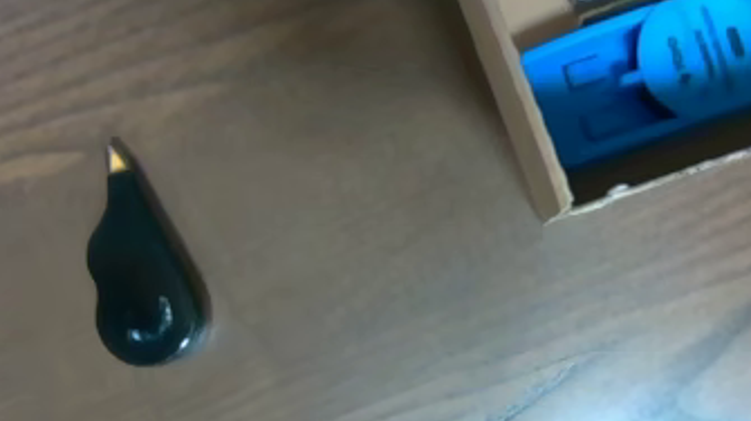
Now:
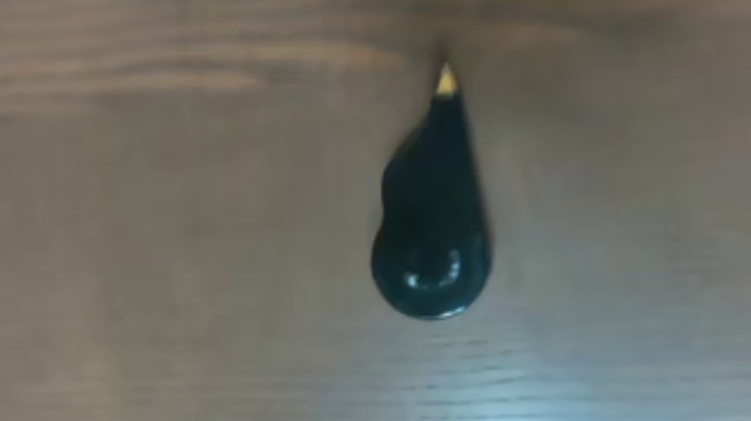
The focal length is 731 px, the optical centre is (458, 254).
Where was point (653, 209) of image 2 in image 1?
[326, 208]
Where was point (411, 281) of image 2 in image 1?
[135, 335]
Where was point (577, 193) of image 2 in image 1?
[260, 216]
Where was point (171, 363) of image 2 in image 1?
out of view
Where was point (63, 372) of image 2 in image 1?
out of view
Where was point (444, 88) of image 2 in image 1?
[116, 165]
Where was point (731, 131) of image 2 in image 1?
[365, 123]
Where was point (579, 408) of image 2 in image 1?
[325, 395]
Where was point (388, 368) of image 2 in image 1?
[155, 419]
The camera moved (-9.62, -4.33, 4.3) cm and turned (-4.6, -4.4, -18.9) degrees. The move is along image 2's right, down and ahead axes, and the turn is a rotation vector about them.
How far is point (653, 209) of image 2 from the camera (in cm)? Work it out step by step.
Same point in image 1: (326, 208)
Lens distortion: small
Corrected for the turn = (326, 208) rotated by (4.6, 4.4, 18.9) degrees = (413, 119)
Parallax in x = 413 − 653 = -240 px
Pixels from centre = 413 − 458 = -45 px
Depth = (focal length × move right − pixels from centre × move ahead) ÷ parallax = (731 × (-9.62) − (-45) × 4.3) ÷ (-240) = (-7032.22 − (-193.5)) ÷ (-240) = -6838.72 ÷ (-240) = 28.5 cm
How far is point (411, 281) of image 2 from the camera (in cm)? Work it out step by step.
Same point in image 1: (135, 335)
Lens distortion: small
Corrected for the turn = (135, 335) rotated by (4.6, 4.4, 18.9) degrees = (200, 179)
Parallax in x = 200 − 411 = -211 px
Pixels from centre = 200 − 458 = -258 px
Depth = (focal length × move right − pixels from centre × move ahead) ÷ parallax = (731 × (-9.62) − (-258) × 4.3) ÷ (-211) = (-7032.22 − (-1109.4)) ÷ (-211) = -5922.82 ÷ (-211) = 28.1 cm
